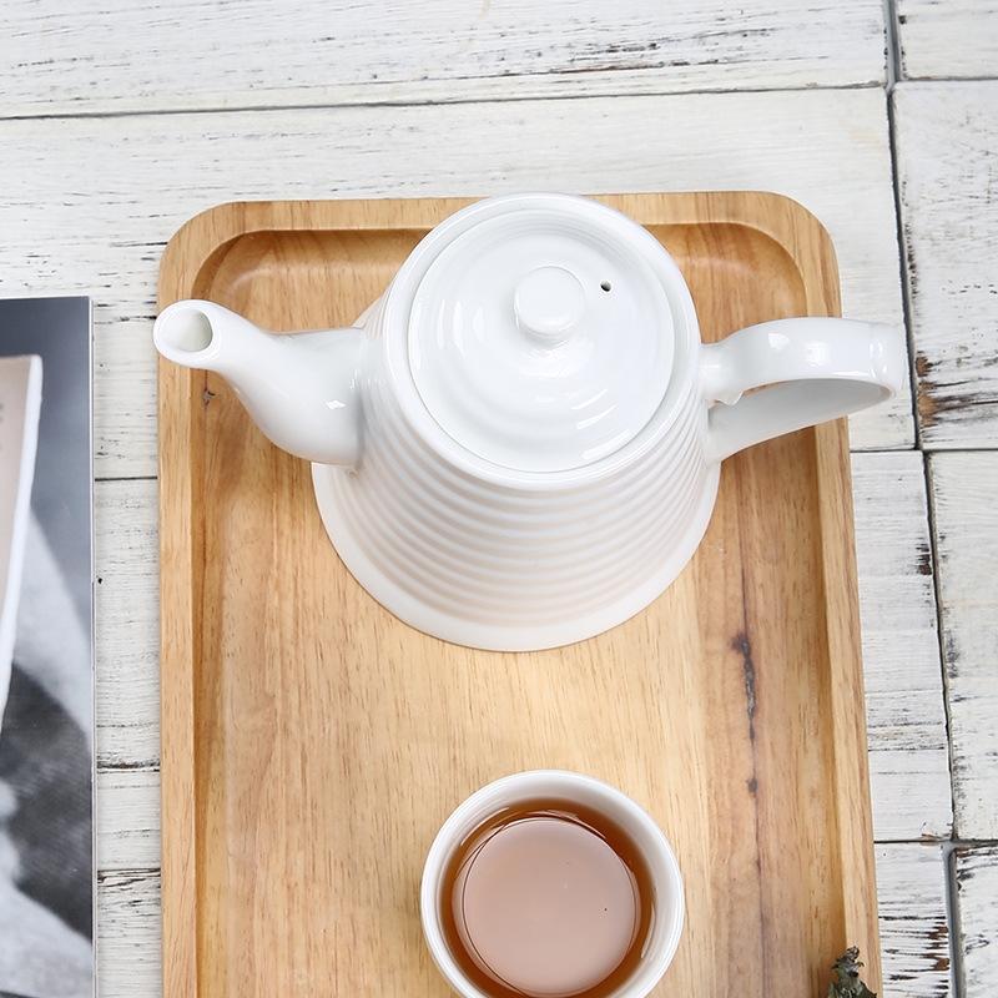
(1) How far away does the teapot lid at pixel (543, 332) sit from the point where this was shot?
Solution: 15.2 in.
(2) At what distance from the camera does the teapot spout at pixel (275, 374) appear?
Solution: 16.1 in.
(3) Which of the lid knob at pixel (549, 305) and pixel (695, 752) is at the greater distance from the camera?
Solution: Pixel (695, 752).
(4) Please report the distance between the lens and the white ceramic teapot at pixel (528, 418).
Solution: 15.6 in.
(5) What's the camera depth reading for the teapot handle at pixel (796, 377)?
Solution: 15.8 in.
